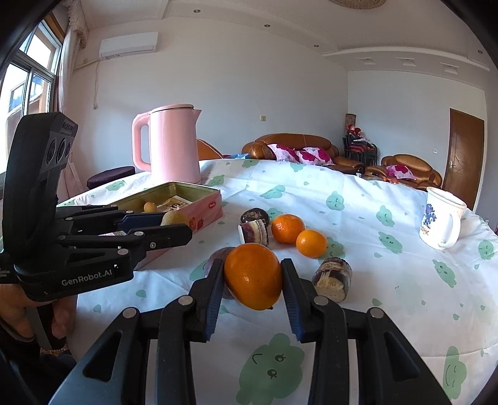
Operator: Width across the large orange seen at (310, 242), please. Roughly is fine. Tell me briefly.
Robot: The large orange seen at (310, 242) is roughly 4 centimeters across.
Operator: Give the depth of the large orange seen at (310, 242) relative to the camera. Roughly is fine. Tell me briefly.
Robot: The large orange seen at (310, 242) is at a depth of 23 centimeters.
